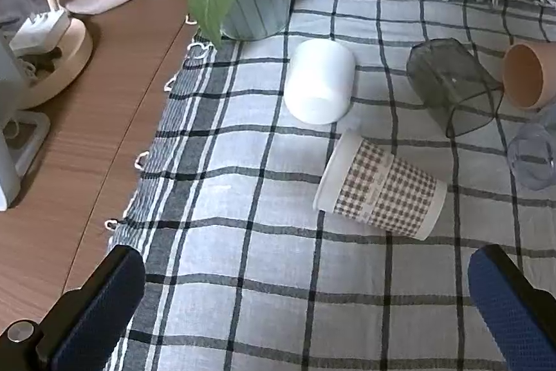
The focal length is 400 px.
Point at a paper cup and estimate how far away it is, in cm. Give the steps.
Pixel: (369, 185)
Edge pixels: (326, 167), (439, 212)
Size in the image = sqrt((439 - 326)^2 + (212 - 167)^2) = 122 px
Actual size: about 9.3 cm
Depth = focal length * actual size / size in the image = 400 * 9.3 / 122 = 30.5 cm
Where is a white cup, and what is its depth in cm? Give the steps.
Pixel: (319, 80)
Edge pixels: (311, 124), (327, 39)
Size in the image = sqrt((327 - 311)^2 + (124 - 39)^2) = 86 px
Actual size: about 8.5 cm
Depth = focal length * actual size / size in the image = 400 * 8.5 / 86 = 39.5 cm
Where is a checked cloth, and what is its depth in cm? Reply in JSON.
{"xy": [302, 348], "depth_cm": 27.0}
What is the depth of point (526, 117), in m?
0.393
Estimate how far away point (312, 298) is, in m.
0.295
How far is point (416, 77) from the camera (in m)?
0.415
